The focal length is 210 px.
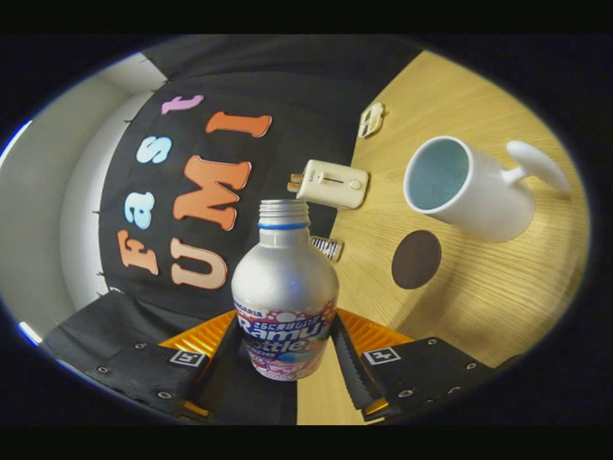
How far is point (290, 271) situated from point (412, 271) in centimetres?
17.7

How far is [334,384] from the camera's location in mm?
250

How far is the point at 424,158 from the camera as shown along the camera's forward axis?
0.117 meters

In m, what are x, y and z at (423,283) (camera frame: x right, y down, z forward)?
(0.126, 0.063, 0.190)

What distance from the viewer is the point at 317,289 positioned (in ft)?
0.335

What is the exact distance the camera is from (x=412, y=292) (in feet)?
0.666

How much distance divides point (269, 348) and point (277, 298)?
0.044m

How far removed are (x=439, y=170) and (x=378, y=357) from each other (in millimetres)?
133

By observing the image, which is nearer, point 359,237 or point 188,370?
point 188,370

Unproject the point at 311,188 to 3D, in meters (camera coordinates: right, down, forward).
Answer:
(0.011, -0.099, 0.426)

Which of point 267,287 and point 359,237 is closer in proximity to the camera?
point 267,287

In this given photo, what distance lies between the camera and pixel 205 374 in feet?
0.193

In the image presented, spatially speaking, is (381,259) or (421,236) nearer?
(421,236)

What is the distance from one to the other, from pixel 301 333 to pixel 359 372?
0.146 feet

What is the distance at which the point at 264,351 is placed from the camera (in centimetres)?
10.6

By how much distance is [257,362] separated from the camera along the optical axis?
116mm

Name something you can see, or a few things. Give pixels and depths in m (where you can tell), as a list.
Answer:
- capless bottle (284,287): 0.096 m
- white cup (462,188)

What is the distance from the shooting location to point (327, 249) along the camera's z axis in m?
0.500
